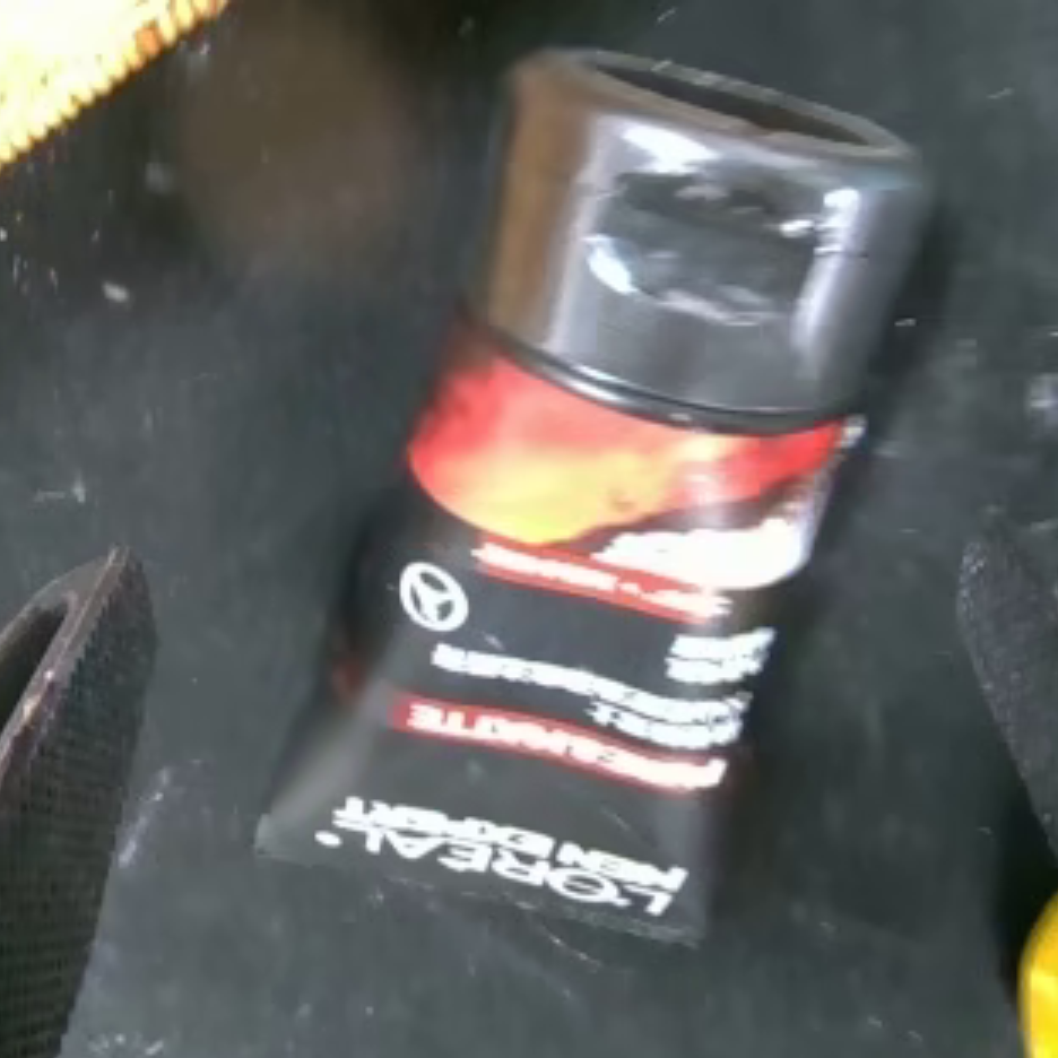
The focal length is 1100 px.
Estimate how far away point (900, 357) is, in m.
0.155
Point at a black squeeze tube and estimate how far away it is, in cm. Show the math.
Location: (591, 537)
Edges: (415, 438), (803, 561)
Apparent size = √((803 − 415)² + (561 − 438)²) = 407 px
Actual size ≈ 4.9 cm
Depth = focal length × actual size / apparent size = 1100 × 4.9 / 407 = 13.2 cm
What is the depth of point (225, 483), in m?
0.166
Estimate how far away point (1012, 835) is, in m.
0.177
